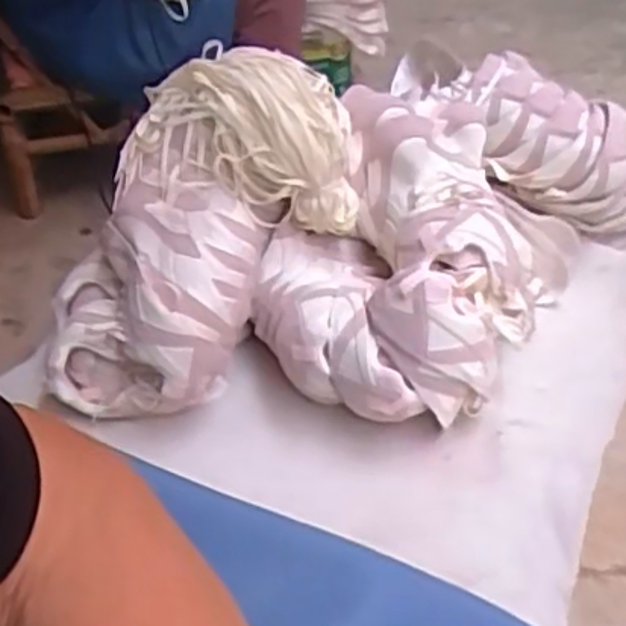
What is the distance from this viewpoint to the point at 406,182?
1143mm

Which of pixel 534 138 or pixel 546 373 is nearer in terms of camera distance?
pixel 546 373

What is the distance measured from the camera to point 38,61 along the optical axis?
4.582 feet

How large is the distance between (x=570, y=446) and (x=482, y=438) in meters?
0.10

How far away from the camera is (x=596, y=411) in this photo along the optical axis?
3.598 feet

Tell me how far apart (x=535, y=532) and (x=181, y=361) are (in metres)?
0.42

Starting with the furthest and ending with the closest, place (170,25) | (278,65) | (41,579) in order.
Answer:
(170,25)
(278,65)
(41,579)

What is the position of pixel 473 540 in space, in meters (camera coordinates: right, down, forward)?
(0.161, 0.230, 0.949)

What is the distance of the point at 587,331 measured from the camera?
1192 millimetres

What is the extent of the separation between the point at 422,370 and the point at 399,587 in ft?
0.80

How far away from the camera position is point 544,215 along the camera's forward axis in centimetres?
131.3

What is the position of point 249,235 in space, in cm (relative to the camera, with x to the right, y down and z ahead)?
(-8.0, -9.7, 111.5)

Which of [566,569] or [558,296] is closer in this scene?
[566,569]

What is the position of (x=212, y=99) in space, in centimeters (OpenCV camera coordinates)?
(-12.2, -25.9, 107.5)

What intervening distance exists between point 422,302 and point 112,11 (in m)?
0.71

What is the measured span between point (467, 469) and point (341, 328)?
0.21 meters

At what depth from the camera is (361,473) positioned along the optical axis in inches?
41.82

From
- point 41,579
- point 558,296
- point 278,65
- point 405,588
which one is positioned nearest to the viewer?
point 41,579

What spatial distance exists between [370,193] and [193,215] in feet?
0.79

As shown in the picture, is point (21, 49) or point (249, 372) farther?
point (21, 49)

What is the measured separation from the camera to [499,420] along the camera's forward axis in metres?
1.09

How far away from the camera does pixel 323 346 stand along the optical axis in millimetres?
1044

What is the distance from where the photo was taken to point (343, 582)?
88.0 cm
